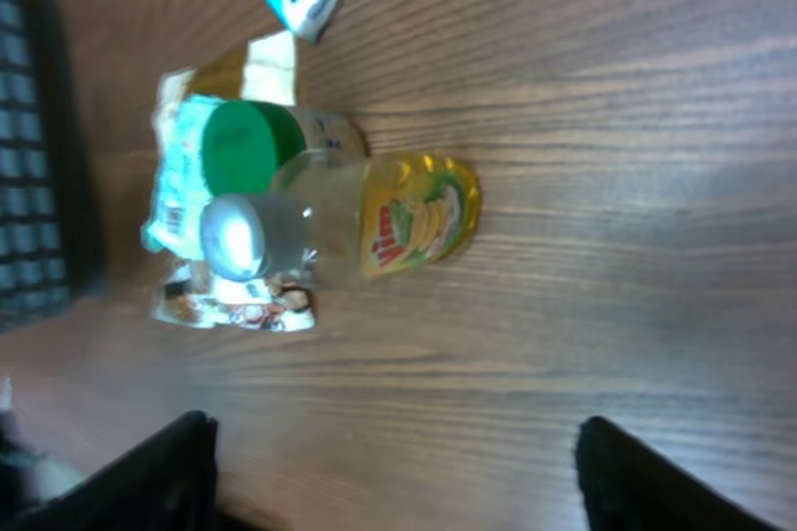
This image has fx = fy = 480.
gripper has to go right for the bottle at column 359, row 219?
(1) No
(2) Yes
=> 1
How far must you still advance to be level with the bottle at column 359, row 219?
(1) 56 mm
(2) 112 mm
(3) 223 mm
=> 2
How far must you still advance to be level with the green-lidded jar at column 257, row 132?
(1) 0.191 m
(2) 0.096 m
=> 1
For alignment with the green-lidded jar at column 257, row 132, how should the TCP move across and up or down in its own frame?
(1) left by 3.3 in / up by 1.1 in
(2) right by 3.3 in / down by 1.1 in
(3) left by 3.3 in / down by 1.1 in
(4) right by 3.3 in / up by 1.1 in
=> 1
